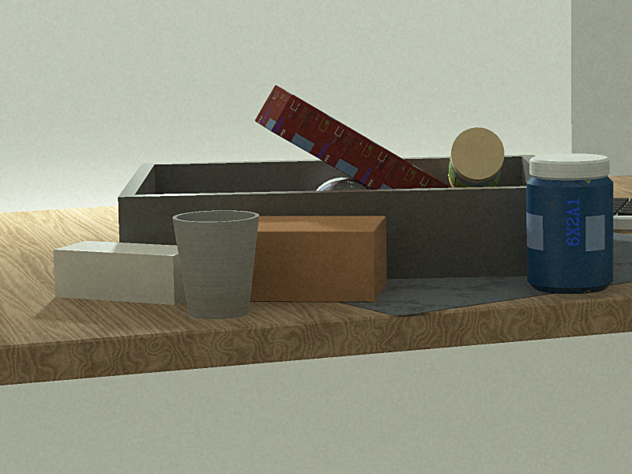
(1) So is the point at column 551, row 261 further from the camera than 8.3 feet, would you say? (Y/N)
Solution: N
(2) Guess how far the bottle @ column 475, row 159 is from the lens.
Solution: 5.8 feet
(3) How much distance separates the camera from the box @ column 320, row 258?
Solution: 5.1 feet
